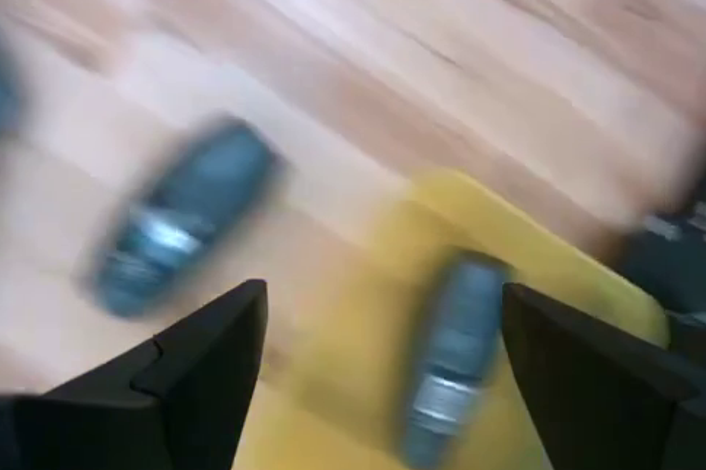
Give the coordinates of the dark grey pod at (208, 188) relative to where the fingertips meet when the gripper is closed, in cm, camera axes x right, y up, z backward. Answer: (-6.9, 3.3, -10.0)
